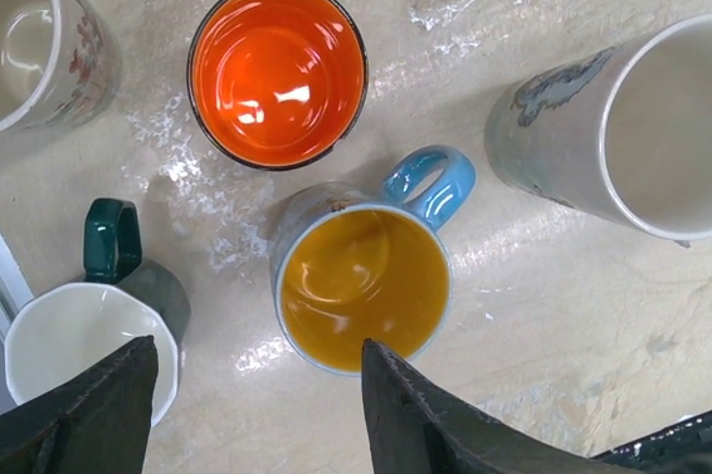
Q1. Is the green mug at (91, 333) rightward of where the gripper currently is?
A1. No

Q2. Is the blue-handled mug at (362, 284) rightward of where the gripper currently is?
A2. Yes

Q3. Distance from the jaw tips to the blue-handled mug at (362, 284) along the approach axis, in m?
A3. 0.149m

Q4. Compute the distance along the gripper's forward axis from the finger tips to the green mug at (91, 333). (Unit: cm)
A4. 6.6cm

